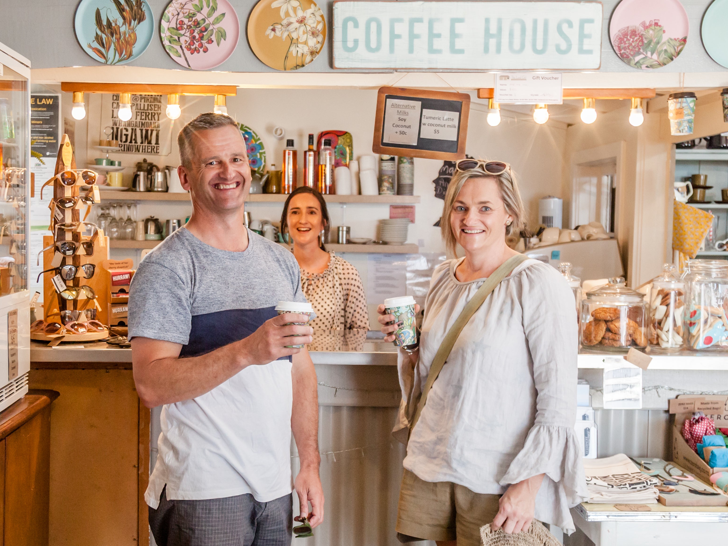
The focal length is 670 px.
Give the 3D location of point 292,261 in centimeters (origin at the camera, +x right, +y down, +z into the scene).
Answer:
(-19, -3, 177)

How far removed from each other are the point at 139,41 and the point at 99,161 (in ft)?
9.84

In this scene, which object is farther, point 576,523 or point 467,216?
point 576,523

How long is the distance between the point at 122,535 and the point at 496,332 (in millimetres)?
1689

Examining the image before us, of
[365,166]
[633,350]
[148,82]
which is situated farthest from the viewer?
[365,166]

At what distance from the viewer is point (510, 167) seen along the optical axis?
5.88 ft

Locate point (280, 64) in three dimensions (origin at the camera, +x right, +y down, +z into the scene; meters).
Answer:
(-0.29, -0.72, 2.30)

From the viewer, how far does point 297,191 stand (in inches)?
134

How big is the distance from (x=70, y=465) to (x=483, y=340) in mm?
1701

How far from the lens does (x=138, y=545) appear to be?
2465mm

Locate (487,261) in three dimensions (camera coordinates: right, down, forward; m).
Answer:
(0.33, -0.03, 1.76)

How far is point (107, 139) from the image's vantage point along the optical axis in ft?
17.1

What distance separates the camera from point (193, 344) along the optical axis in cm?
154

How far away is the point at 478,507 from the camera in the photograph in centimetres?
164

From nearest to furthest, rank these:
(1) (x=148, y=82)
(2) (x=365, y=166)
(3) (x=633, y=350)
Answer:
(3) (x=633, y=350) < (1) (x=148, y=82) < (2) (x=365, y=166)

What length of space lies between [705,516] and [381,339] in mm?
1654

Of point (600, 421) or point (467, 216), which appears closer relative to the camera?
point (467, 216)

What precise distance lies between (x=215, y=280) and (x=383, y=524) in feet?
4.03

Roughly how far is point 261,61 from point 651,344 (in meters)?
1.62

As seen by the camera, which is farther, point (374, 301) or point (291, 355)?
point (374, 301)

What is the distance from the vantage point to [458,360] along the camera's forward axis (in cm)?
166

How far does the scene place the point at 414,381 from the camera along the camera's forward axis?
6.08 ft

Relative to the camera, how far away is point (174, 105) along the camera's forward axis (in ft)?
9.43
